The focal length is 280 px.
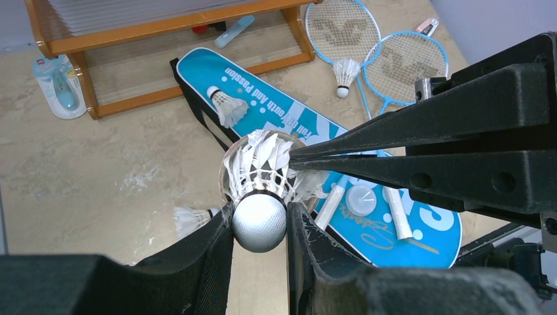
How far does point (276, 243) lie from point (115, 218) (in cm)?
49.5

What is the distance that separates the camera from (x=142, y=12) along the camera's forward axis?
0.577m

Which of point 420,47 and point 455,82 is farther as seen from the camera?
point 420,47

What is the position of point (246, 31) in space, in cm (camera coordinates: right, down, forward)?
(-8.8, -31.4, 68.7)

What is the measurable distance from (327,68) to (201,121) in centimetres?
33.3

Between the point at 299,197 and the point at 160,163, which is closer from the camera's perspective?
the point at 299,197

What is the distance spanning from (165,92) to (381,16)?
615 millimetres

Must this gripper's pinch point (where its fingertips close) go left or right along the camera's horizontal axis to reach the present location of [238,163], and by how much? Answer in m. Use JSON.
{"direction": "left", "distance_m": 0.019}

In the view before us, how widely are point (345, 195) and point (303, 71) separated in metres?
0.313

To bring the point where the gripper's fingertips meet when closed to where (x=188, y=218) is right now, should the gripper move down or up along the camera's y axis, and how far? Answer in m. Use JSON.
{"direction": "down", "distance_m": 0.083}

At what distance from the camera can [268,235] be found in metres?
0.127

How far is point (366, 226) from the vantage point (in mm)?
576

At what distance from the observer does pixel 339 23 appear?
74.1 centimetres

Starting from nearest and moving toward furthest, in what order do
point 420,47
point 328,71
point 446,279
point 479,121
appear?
point 446,279 < point 479,121 < point 328,71 < point 420,47

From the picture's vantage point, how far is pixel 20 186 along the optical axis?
0.506 meters

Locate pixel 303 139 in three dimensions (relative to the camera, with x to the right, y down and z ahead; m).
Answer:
(0.044, -0.045, 0.612)

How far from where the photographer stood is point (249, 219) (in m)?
0.126

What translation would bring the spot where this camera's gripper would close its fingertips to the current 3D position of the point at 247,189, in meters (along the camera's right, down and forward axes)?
(-0.011, -0.009, 0.001)

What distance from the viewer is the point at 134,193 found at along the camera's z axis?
0.534 meters

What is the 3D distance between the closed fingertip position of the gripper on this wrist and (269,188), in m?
0.011

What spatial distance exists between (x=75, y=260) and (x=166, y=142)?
0.579 meters

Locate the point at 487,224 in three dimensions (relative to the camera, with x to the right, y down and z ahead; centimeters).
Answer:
(46.6, 14.7, 63.5)

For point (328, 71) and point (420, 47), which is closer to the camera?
point (328, 71)

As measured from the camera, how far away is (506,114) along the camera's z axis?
96 millimetres

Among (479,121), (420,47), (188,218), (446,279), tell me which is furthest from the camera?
(420,47)

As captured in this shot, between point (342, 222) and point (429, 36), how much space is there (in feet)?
1.874

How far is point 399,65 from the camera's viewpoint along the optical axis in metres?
0.717
